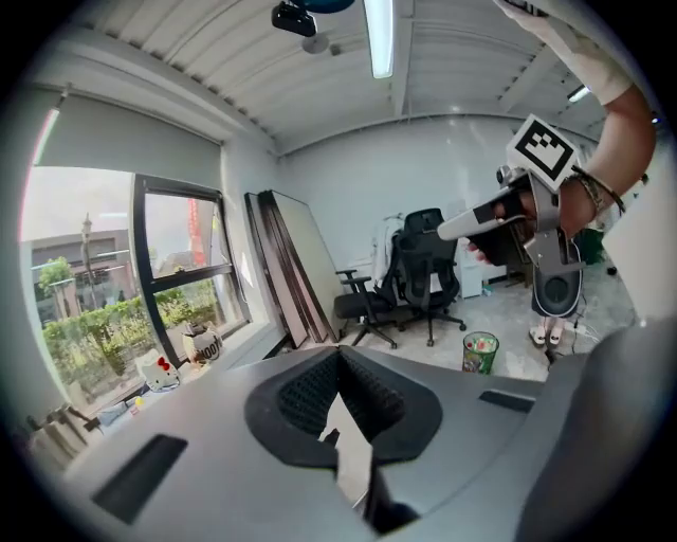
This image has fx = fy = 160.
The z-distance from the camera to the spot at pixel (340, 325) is 6 ft.
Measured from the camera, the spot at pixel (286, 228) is 5 ft away.
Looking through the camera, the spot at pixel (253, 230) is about 5 ft away.
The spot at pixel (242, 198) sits 5 ft from the camera.
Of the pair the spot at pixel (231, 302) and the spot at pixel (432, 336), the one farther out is the spot at pixel (231, 302).
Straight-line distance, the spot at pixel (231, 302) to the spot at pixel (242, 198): 4 ft.
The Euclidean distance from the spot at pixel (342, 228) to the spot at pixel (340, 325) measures 5 ft.
